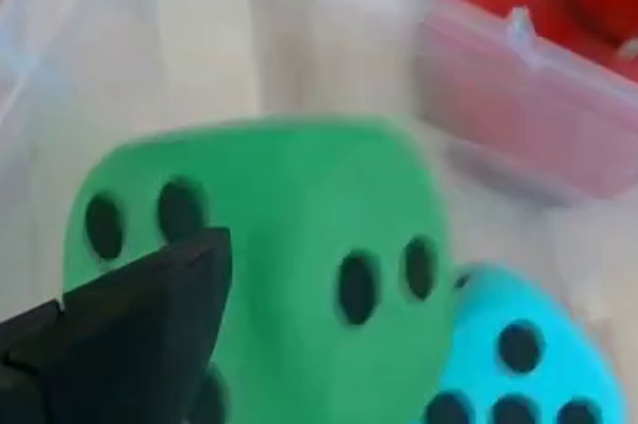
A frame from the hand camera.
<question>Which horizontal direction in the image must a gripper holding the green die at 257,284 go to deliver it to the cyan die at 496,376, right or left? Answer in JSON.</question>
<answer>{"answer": "right"}</answer>
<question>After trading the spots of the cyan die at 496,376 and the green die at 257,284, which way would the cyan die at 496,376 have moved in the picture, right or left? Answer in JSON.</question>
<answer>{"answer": "left"}</answer>
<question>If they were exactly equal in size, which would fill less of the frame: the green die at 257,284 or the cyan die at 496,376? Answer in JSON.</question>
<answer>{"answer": "the cyan die"}</answer>
